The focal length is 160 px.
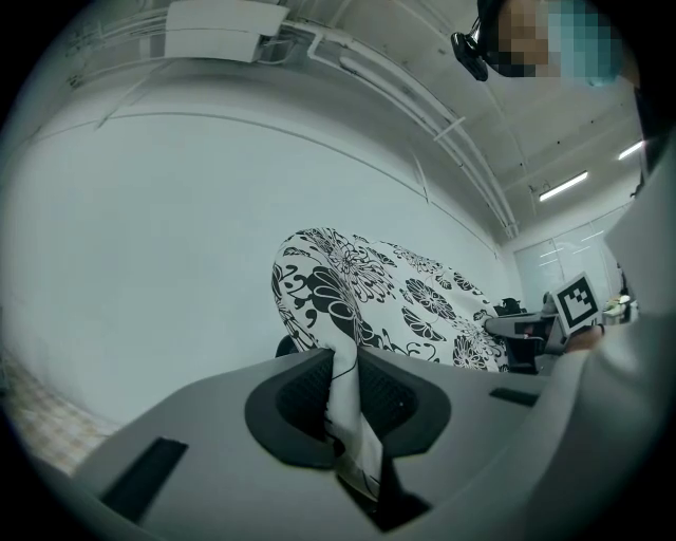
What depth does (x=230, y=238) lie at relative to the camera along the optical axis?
17.2 cm

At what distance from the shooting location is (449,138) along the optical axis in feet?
1.65

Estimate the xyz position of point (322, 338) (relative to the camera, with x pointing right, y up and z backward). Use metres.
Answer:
(-0.012, -0.047, -0.102)

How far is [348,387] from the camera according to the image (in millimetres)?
89

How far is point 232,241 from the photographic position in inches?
6.78

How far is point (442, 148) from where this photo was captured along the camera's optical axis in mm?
524

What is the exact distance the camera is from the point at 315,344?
0.10 meters

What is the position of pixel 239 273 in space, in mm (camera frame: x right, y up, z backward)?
(-117, -5, -169)

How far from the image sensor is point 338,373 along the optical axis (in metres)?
0.09

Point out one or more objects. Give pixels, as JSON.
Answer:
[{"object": "cushion", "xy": [371, 301]}]

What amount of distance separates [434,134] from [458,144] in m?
0.18

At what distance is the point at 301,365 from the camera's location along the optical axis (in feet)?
0.24
